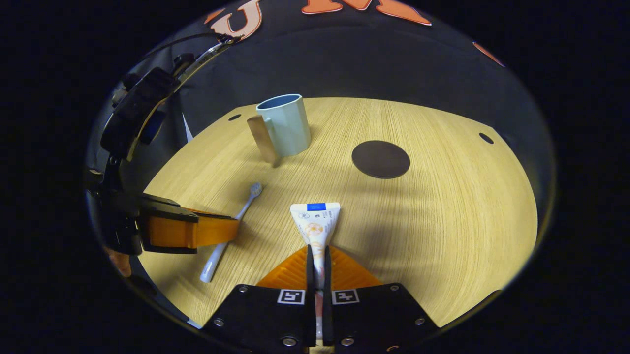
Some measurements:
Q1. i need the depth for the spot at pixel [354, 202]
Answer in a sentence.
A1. In this image, the depth of the spot at pixel [354, 202] is roughly 0.180 m.

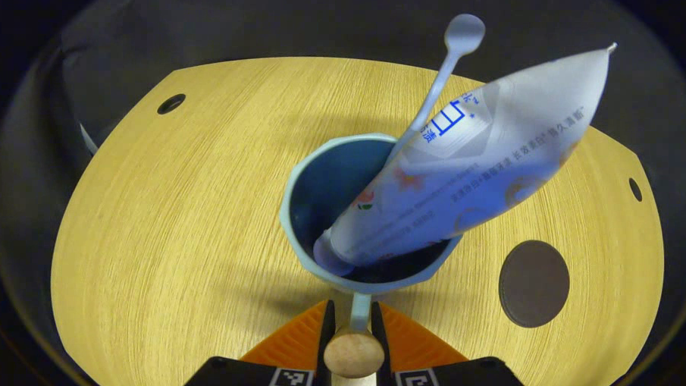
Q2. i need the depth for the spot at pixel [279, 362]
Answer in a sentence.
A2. In this image, the depth of the spot at pixel [279, 362] is roughly 0.072 m.

